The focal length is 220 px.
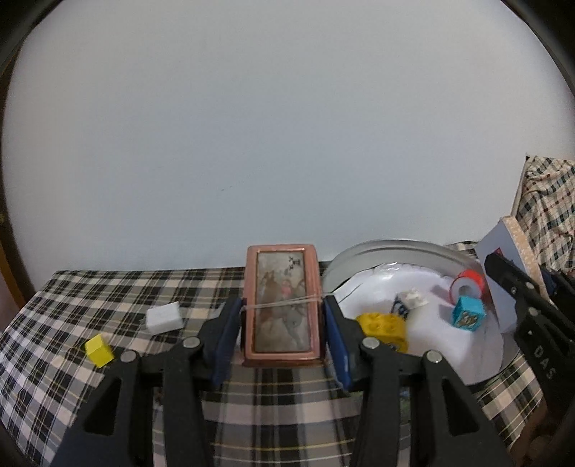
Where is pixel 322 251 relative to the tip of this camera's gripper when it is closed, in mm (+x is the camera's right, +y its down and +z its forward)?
(76, -25, 263)

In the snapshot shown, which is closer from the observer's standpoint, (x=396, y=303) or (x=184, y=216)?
(x=396, y=303)

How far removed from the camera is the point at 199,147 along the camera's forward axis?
12.01 inches

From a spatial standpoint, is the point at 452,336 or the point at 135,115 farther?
the point at 135,115

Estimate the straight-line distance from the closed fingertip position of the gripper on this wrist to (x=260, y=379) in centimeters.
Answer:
11.6

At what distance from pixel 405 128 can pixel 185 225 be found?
1.389ft

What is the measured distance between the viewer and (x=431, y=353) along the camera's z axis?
0.206 feet

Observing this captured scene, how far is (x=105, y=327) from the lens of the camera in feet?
0.760

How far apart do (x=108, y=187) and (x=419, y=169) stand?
0.588m

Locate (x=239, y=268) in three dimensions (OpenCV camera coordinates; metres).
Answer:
(-0.074, 0.039, 0.388)

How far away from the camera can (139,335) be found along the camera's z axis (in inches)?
9.07

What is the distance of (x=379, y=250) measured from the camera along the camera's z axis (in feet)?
1.043

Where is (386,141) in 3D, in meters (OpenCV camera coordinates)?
(0.180, -0.178, 0.312)

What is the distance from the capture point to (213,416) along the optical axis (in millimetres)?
147

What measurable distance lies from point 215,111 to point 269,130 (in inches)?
3.56

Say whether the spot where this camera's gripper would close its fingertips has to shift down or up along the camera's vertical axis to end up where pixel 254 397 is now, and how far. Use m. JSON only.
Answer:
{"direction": "down", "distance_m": 0.107}

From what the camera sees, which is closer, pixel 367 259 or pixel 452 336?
pixel 452 336

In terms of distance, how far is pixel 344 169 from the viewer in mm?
333

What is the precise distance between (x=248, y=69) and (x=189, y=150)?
0.160 meters

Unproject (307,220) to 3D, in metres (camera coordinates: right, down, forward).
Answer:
(0.045, -0.044, 0.368)

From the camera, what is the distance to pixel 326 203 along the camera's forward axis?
35.6 centimetres

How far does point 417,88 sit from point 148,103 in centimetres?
46.9

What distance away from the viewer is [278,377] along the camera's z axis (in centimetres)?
19.1

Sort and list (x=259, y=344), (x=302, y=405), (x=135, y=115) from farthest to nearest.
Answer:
(x=135, y=115) → (x=302, y=405) → (x=259, y=344)

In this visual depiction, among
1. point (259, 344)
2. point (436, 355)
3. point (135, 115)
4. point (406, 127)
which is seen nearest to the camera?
point (436, 355)

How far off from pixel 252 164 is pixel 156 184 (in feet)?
0.556

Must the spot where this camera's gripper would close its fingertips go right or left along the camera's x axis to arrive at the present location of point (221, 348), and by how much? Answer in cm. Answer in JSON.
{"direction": "left", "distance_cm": 2.3}
